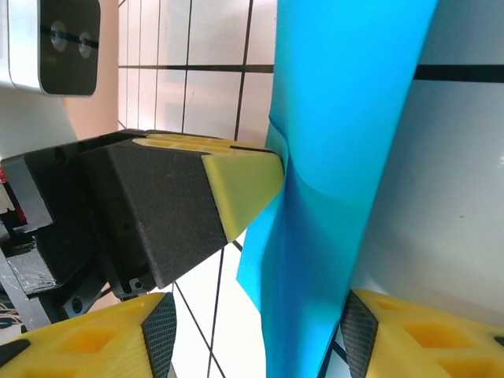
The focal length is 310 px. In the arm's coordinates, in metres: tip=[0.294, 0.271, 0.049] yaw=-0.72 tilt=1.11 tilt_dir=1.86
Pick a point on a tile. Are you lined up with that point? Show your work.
Tile: pixel (213, 90)
Spot straight below the gripper: (321, 293)
Gap right in the picture ≈ -0.111 m
Gap up in the picture ≈ 0.109 m
Picture right, in the arm's axes = (cos(yaw), sin(yaw)) = (cos(-0.72), sin(-0.72)) = (0.752, -0.659)
Picture up, in the arm's axes = (-sin(yaw), cos(yaw)) = (0.659, 0.752)
Move = gap right · picture right + gap up · picture up = -0.111 · (0.752, -0.659) + 0.109 · (0.659, 0.752) = (-0.012, 0.155) m
Target = tip + move = (0.294, 0.271) + (-0.012, 0.155) = (0.282, 0.426) m
Distance to move = √((-0.012)² + 0.155²) = 0.155 m
Lined up (within 0.02 m)? 0.155 ≥ 0.02, so no
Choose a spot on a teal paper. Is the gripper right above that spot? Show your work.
Teal paper: pixel (347, 53)
Spot straight below the gripper: (321, 293)
Gap right in the picture ≈ 0.022 m
Gap up in the picture ≈ 0.072 m
Picture right, in the arm's axes = (cos(yaw), sin(yaw)) = (cos(-0.72), sin(-0.72)) = (0.752, -0.659)
Picture up, in the arm's axes = (-sin(yaw), cos(yaw)) = (0.659, 0.752)
Move = gap right · picture right + gap up · picture up = 0.022 · (0.752, -0.659) + 0.072 · (0.659, 0.752) = (0.064, 0.040) m
Target = tip + move = (0.294, 0.271) + (0.064, 0.040) = (0.358, 0.311) m
Distance to move = √(0.064² + 0.040²) = 0.075 m
Lined up (within 0.02 m)? 0.075 ≥ 0.02, so no
